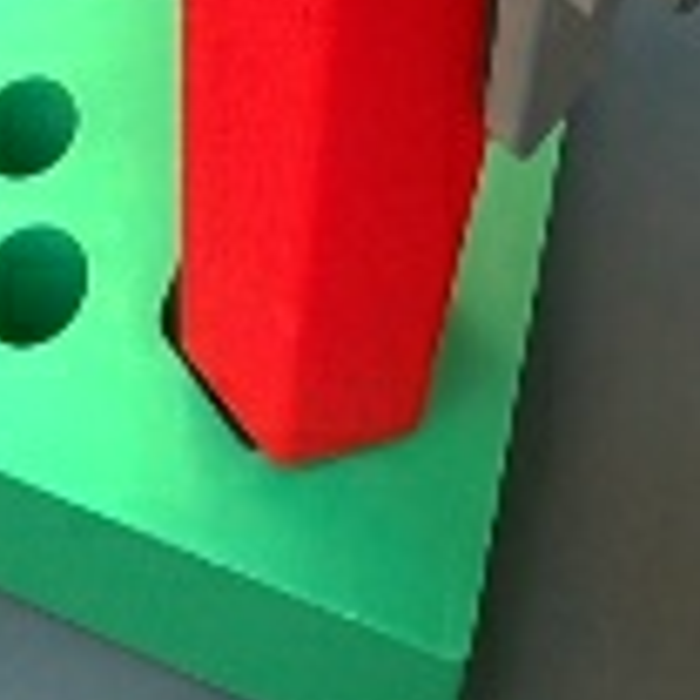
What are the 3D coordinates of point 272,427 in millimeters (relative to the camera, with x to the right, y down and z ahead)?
(-13, 9, 177)

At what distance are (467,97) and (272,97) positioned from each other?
0.086 feet

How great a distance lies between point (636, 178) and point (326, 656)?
0.464ft

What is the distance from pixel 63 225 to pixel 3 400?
0.031 meters

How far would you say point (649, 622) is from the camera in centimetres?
23.2

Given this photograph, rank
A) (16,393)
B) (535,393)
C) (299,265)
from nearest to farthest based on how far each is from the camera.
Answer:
(299,265)
(16,393)
(535,393)

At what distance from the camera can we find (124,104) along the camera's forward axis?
8.82 inches

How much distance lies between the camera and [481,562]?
0.602 ft

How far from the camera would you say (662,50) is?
30.2 centimetres

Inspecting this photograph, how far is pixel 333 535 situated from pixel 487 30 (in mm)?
78

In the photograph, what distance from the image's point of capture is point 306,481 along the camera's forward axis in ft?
0.620

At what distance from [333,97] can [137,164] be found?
0.312 feet

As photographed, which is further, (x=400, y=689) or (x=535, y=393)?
(x=535, y=393)

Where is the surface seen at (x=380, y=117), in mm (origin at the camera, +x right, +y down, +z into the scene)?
(4, -23, 137)

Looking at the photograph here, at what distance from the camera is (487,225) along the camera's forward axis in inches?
8.37

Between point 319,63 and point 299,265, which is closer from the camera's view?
point 319,63

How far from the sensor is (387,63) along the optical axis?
5.17 inches

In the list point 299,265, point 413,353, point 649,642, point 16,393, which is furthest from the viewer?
point 649,642

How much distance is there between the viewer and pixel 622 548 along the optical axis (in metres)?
0.239

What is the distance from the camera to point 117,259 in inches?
8.16

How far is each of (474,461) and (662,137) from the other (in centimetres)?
13.0

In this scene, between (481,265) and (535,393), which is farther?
(535,393)

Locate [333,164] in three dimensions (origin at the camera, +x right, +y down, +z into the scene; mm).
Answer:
(-2, -19, 140)
